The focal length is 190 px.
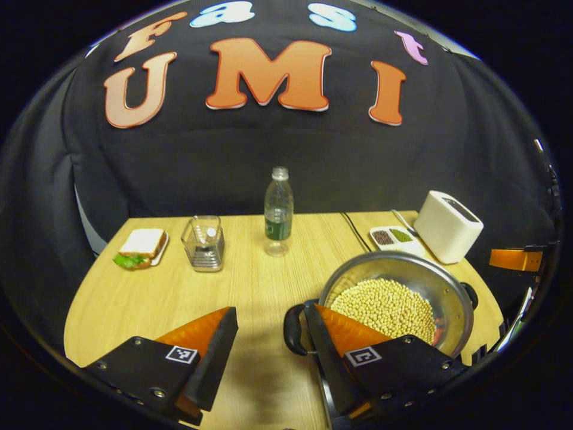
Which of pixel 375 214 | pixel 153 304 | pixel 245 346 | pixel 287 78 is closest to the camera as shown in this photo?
pixel 245 346

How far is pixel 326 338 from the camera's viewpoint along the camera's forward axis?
9.3 centimetres

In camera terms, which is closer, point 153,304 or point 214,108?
point 153,304

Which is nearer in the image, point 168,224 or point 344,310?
point 344,310

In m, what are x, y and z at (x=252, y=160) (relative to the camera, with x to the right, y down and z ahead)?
(-0.107, -0.200, 0.584)

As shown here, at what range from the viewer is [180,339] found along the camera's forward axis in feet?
0.25

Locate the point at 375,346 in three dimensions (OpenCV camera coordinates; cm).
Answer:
(5.0, 7.9, 7.0)

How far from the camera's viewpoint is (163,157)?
0.52 metres

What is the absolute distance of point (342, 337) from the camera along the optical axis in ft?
0.30

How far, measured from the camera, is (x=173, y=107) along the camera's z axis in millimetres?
413

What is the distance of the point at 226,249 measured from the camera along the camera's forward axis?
0.46m

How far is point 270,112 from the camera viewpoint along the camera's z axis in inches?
19.26

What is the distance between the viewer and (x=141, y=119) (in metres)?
0.40

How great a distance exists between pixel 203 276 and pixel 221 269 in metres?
0.05

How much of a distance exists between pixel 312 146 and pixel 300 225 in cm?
29.2

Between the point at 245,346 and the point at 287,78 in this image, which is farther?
the point at 287,78

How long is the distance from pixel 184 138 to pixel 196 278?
47.6 centimetres

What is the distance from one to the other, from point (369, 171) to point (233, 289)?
2.061 feet

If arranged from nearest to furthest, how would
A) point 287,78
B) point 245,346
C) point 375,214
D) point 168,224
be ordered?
point 245,346, point 287,78, point 168,224, point 375,214

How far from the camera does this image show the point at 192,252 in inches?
14.26

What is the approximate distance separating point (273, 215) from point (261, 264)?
0.452ft

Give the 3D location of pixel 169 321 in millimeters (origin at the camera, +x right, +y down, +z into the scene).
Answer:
(-222, 234, 259)

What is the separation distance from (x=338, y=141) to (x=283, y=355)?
2.159 ft
